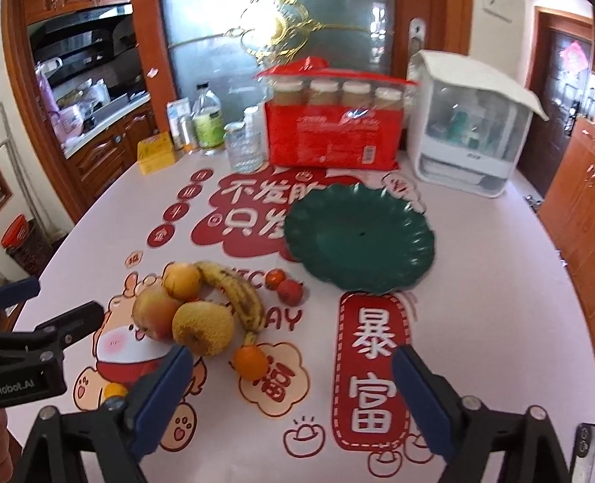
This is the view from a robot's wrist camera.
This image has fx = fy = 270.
Prompt: Please report how much more distance separates the camera from the spot at pixel (x=229, y=114) than from the spot at pixel (x=385, y=335). Roughly is fine.
Response: 360 millimetres

Prompt: At what distance from the camera does the spot at pixel (x=405, y=428) appear? Roughly is fine.
Response: 221 millimetres

Prompt: Quick one: depth of the spot at pixel (x=163, y=180)? Roughly is fine.
Response: 589 millimetres

Prompt: Which one is more in the foreground, the spot at pixel (x=212, y=214) or the spot at pixel (x=230, y=438)?
Response: the spot at pixel (x=230, y=438)

